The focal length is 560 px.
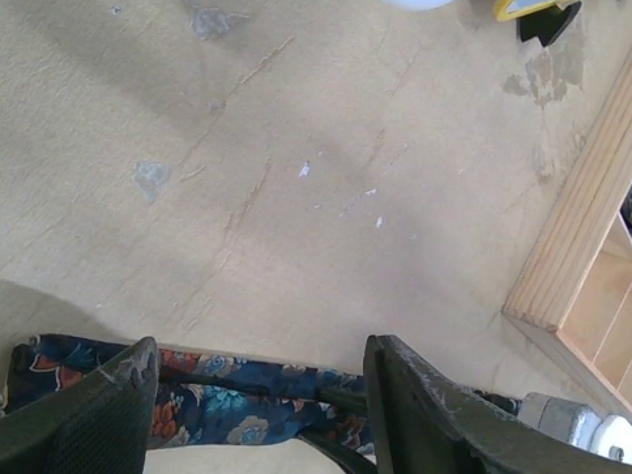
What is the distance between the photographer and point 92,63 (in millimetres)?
206

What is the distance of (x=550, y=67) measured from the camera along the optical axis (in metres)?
0.425

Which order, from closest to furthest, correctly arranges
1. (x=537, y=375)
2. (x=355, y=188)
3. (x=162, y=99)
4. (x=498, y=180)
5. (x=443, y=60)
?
1. (x=162, y=99)
2. (x=355, y=188)
3. (x=443, y=60)
4. (x=498, y=180)
5. (x=537, y=375)

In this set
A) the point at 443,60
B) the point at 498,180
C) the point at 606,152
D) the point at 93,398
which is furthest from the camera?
the point at 606,152

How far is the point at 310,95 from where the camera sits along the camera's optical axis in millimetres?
278

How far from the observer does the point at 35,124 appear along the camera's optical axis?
199mm

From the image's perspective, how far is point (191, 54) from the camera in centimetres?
23.2

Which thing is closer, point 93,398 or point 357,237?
point 93,398

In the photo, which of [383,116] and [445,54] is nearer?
[383,116]

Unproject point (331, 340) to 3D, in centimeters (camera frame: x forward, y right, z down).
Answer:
(33.9, 0.9, 6.3)

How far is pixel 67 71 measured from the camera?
0.201 metres

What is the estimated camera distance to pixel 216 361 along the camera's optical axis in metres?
0.281

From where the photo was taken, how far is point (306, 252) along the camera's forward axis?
0.306m

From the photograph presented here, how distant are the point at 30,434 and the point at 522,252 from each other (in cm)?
44.9

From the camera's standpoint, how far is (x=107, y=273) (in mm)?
232

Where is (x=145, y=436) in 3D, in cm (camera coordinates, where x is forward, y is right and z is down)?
(13.2, -4.1, 4.8)

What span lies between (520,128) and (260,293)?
24.6 cm

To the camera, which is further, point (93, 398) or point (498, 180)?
point (498, 180)

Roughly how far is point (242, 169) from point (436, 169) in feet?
0.494

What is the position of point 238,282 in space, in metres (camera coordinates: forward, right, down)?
(0.279, -0.039, 0.023)

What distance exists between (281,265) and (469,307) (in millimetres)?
203

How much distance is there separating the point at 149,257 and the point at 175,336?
0.142ft

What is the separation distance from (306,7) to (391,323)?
20.6 centimetres
